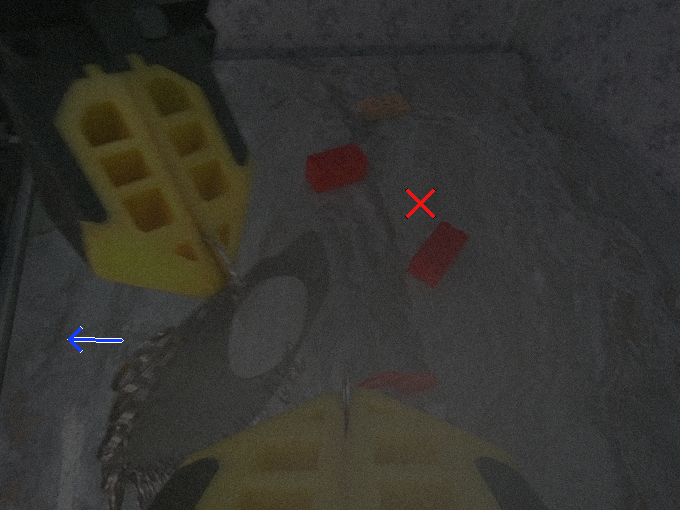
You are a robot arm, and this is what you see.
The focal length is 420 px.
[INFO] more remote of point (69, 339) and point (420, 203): Point (420, 203)
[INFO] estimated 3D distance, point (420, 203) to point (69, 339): 34.3 centimeters
